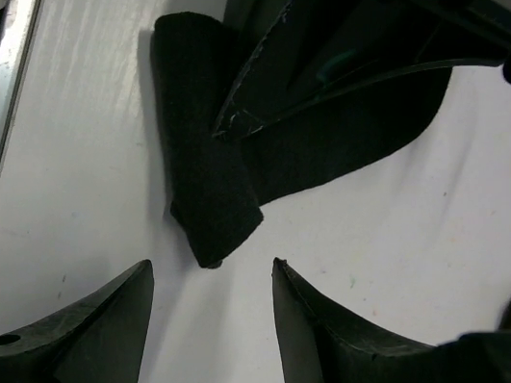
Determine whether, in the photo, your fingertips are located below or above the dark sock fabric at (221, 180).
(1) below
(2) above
(1) below
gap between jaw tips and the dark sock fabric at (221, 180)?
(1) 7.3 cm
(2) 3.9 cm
(2) 3.9 cm
